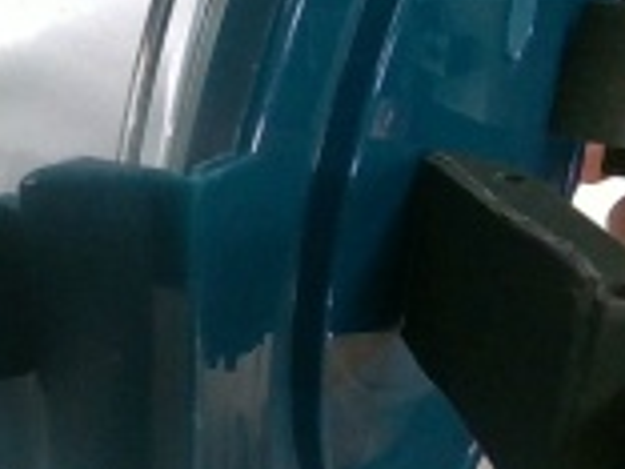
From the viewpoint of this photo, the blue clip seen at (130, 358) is 9 centimeters away.
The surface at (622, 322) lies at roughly 8 centimeters from the camera.
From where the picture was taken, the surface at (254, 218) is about 9 centimeters away.
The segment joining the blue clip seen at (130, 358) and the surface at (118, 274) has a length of 1 centimeter.
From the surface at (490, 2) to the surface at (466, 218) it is 4 centimeters.
